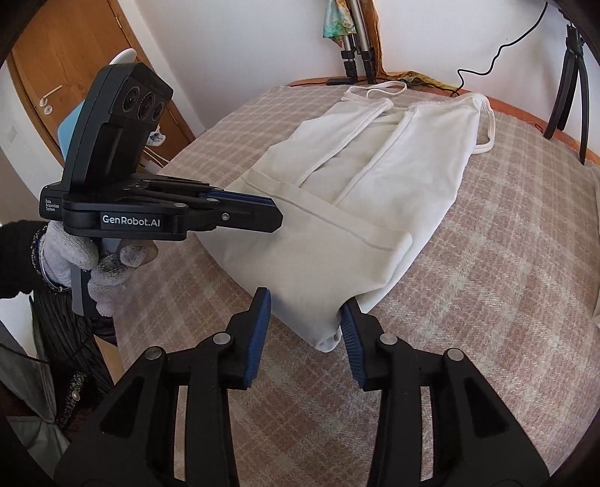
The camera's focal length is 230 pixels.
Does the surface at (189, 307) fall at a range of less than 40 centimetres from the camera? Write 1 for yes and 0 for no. 1
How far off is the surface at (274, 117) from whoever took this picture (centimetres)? I'd estimate 39.1 centimetres.
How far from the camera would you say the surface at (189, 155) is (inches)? Roughly 17.0 inches from the viewpoint.
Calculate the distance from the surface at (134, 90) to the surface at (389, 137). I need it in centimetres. Roughly 22.8 centimetres.
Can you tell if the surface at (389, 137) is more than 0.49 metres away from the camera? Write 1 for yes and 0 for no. 0
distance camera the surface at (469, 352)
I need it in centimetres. Somewhere near 9.5 centimetres.
